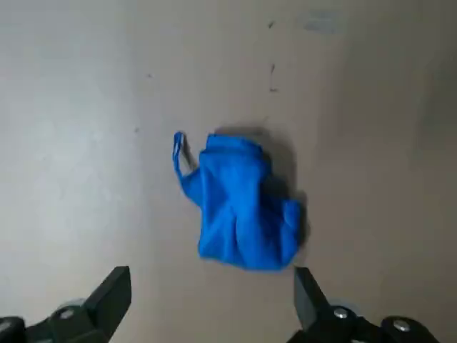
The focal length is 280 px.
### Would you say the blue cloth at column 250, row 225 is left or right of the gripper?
Right

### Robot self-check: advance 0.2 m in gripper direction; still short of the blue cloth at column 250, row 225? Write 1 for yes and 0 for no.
0

